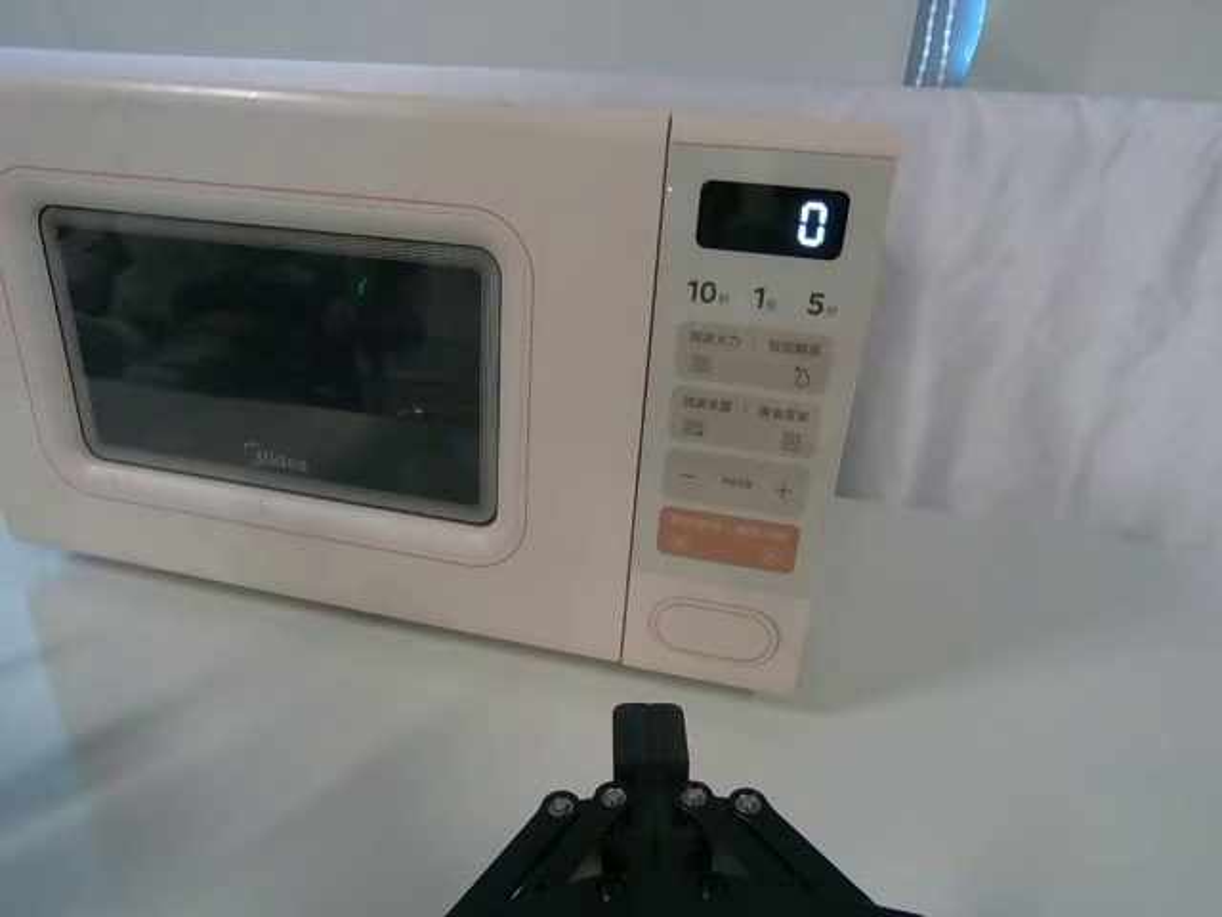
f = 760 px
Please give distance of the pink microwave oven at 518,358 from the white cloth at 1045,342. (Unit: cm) 47.6 cm
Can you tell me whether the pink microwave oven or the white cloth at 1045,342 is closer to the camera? the pink microwave oven
